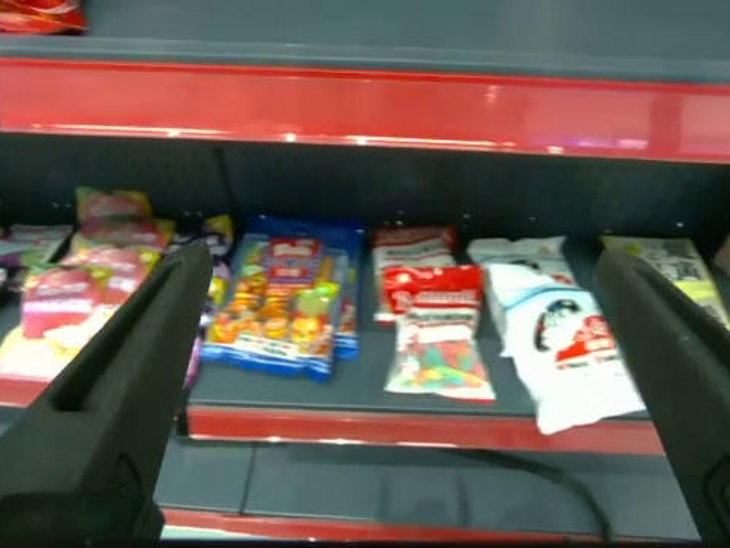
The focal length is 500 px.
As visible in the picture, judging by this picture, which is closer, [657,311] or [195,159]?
[657,311]

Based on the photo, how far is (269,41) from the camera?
0.28m

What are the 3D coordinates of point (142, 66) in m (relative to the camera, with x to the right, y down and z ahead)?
(-0.119, -0.111, 0.275)

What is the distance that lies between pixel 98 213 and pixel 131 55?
51.9cm

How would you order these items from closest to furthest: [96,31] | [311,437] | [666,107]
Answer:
[666,107]
[96,31]
[311,437]

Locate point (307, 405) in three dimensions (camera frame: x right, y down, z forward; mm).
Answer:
(-62, 148, 561)

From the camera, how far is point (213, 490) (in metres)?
0.84

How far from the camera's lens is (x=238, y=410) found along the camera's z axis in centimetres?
56.2

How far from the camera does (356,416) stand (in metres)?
0.55

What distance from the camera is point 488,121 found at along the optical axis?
0.27 metres

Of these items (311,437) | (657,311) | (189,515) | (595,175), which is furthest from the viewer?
(189,515)

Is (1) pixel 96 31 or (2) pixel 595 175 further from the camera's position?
(2) pixel 595 175

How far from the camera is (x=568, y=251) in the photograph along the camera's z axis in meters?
0.70

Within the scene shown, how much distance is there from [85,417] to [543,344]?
55.0 centimetres

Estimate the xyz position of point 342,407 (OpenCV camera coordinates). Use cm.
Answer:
(-2.3, 15.0, 55.9)

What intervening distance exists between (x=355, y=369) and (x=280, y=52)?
1.282 feet

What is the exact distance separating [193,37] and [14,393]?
518 mm

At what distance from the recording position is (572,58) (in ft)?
0.88

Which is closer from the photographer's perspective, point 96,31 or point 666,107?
point 666,107

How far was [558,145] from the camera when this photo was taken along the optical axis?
0.898 ft

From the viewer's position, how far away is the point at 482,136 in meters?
0.27

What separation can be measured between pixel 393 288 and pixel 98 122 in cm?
39.6

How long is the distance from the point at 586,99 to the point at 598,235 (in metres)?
0.50
